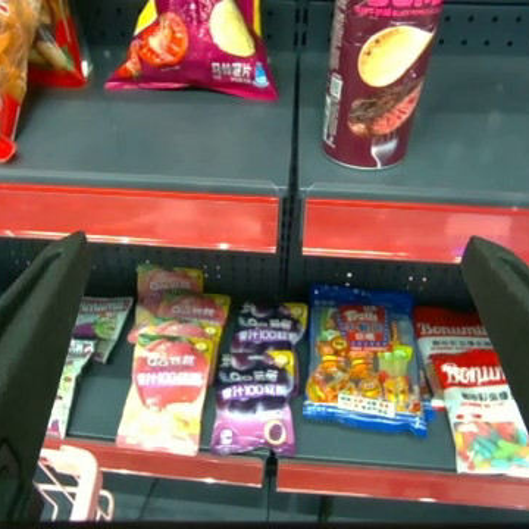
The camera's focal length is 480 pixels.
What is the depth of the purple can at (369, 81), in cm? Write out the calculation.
True span ≈ 6.3 cm
Endpoints: (329, 78), (422, 86)
Span in the image = sqrt((422 - 329)^2 + (86 - 78)^2) = 93 px
Distance from the camera = focal length * true span / span in the image = 480 * 6.3 / 93 = 32.5 cm
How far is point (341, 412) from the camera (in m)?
0.625
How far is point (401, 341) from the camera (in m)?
0.699
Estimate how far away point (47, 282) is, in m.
0.106
